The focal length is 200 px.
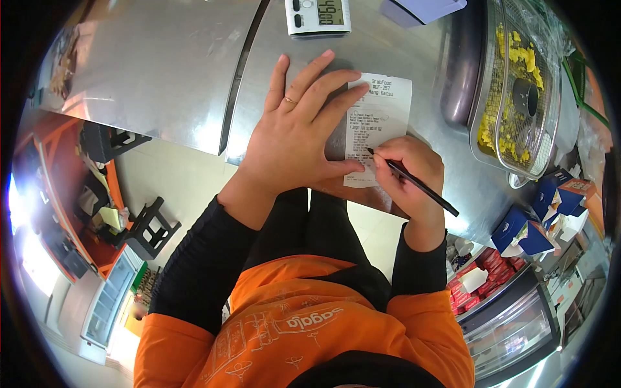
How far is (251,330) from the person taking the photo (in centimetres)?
18.4

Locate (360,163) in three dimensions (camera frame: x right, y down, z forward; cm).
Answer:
(5.8, -4.4, 25.2)

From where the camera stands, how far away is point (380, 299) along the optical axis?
0.391m

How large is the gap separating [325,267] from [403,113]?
14.65 inches

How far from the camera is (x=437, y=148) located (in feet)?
0.784

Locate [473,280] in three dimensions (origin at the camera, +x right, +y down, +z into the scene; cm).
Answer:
(118.4, 62.5, 103.2)

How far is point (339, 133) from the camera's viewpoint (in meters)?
0.237

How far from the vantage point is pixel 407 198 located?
8.83 inches

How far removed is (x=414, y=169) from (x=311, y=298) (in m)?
0.245

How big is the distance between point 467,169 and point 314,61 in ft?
0.925

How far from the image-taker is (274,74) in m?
0.183

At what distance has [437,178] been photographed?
19.1cm

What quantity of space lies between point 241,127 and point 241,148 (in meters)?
0.027

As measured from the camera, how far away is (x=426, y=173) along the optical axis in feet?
0.615

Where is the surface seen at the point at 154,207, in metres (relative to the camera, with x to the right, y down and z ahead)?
(-1.370, 0.090, 1.281)

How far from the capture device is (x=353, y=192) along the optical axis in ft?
0.947
